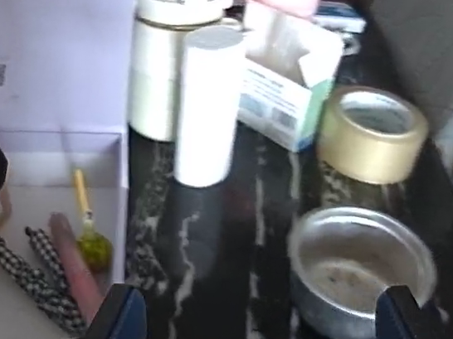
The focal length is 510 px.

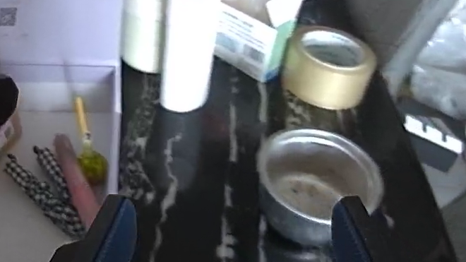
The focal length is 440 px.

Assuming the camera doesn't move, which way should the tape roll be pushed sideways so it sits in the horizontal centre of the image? left
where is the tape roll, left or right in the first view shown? right
